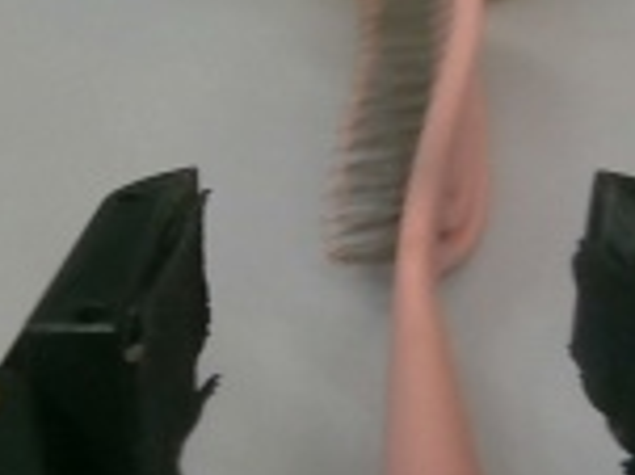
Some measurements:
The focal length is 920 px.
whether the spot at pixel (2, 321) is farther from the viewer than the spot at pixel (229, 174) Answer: Nope
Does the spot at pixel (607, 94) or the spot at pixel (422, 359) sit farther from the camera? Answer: spot at pixel (607, 94)
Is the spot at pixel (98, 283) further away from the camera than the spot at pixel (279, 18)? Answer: Nope
